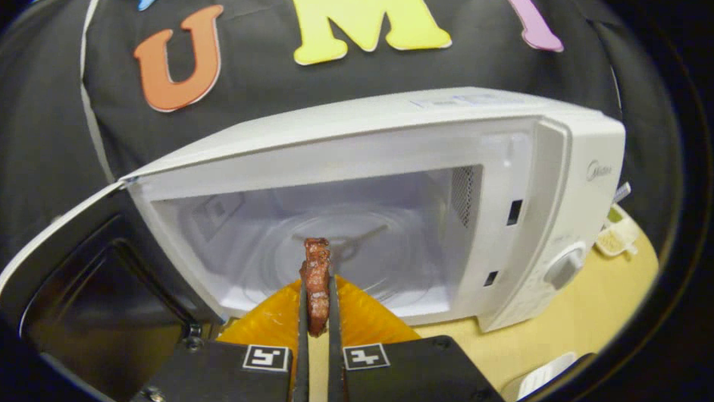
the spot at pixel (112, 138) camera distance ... 38 centimetres.
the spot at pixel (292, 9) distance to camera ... 36 centimetres.
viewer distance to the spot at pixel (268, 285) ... 29 centimetres.
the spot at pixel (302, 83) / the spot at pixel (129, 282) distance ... 49 centimetres.
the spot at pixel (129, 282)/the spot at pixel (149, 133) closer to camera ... The spot at pixel (129, 282).
